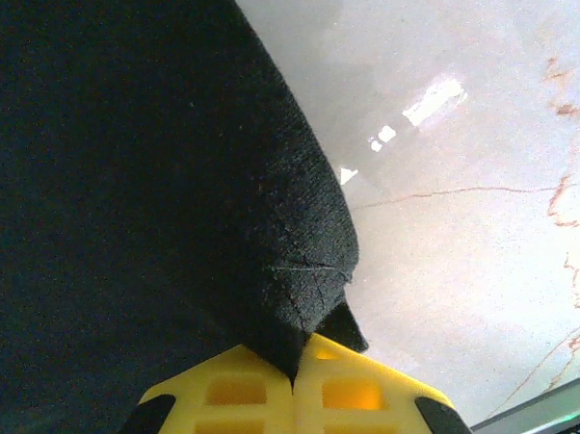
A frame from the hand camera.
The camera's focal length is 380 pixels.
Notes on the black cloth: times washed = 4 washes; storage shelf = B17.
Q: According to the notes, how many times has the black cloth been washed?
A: The notes say the black cloth has been washed 4 times.
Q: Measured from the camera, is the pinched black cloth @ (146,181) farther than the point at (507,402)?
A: no
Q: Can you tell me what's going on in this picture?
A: A yellow gripper is pinching the edge of a black piece of cloth over a shiny, pale surface with reddish-brown veins.
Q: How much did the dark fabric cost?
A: I can't tell the fabric's price from a photo.
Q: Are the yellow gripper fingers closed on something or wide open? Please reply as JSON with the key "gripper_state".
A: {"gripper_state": "closed on something"}
